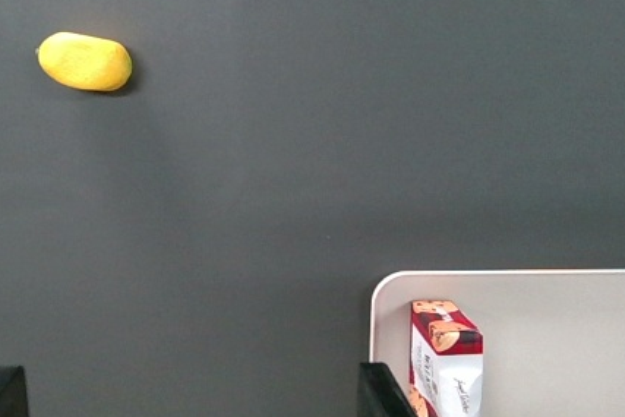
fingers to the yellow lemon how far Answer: 0.399m
